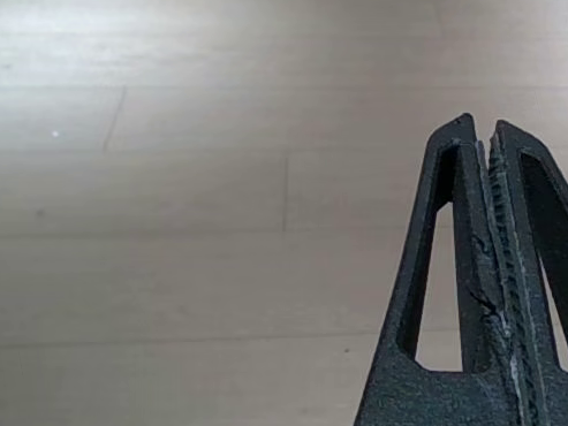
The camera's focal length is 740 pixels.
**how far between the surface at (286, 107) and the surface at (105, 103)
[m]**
approximately 0.31 metres

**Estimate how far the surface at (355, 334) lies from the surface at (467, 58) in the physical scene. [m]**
approximately 0.73 metres

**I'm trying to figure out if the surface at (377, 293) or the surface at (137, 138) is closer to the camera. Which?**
the surface at (377, 293)

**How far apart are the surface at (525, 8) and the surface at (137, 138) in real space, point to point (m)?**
approximately 0.90 metres

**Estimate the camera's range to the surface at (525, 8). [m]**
approximately 1.60 metres

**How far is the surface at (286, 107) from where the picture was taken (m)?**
approximately 1.34 metres

